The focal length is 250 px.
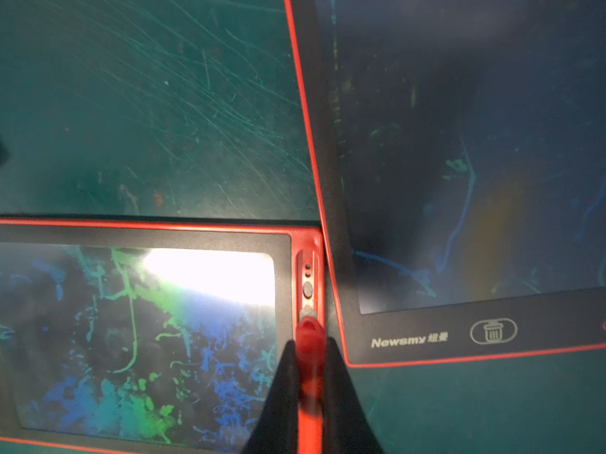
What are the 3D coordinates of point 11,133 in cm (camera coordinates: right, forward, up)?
(-14.9, 12.8, 4.4)

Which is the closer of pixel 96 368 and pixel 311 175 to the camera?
pixel 311 175

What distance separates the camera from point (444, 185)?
0.373 ft

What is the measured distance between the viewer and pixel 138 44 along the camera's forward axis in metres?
0.11

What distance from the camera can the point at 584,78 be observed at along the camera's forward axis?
0.325ft

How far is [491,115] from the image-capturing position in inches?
4.14

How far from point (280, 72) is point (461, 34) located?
75 millimetres

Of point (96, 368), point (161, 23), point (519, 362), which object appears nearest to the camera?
point (161, 23)

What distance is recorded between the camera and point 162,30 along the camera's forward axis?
0.11m

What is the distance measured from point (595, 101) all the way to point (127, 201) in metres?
0.21

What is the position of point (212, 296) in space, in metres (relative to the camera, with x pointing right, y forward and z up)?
(-0.048, 0.138, -0.034)

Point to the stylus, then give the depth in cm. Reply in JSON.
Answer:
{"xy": [310, 420], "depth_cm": 8.3}

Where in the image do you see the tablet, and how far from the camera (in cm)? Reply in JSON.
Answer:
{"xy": [117, 232], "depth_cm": 13.5}

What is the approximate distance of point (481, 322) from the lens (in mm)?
128

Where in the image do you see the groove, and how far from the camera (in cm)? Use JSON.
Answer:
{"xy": [308, 275], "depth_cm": 12.8}

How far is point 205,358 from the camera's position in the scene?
0.489ft

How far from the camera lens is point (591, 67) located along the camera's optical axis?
9.8cm

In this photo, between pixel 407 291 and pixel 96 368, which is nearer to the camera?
pixel 407 291

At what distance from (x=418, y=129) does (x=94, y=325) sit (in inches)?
7.85

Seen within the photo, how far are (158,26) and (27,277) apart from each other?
0.15m
